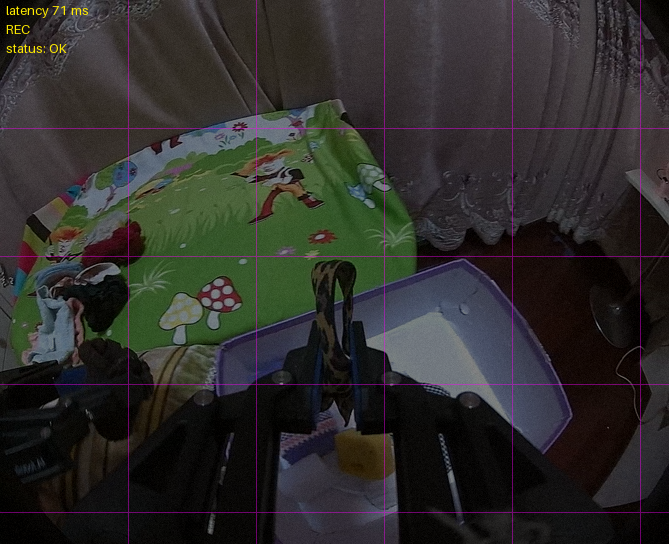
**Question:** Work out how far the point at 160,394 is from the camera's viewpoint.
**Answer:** about 15.3 centimeters

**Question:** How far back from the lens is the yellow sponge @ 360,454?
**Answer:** about 20.2 centimeters

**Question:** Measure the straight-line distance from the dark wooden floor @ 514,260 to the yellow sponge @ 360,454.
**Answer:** about 126.2 centimeters

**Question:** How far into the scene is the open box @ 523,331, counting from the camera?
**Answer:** about 22.3 centimeters

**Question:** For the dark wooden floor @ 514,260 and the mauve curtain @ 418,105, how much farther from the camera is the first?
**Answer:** about 50.6 centimeters

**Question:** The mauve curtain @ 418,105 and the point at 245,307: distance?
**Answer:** about 65.1 centimeters

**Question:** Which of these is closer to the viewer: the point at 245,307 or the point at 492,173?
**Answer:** the point at 245,307

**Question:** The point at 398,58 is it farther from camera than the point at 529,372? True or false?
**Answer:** true

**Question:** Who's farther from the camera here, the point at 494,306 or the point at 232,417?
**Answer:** the point at 494,306

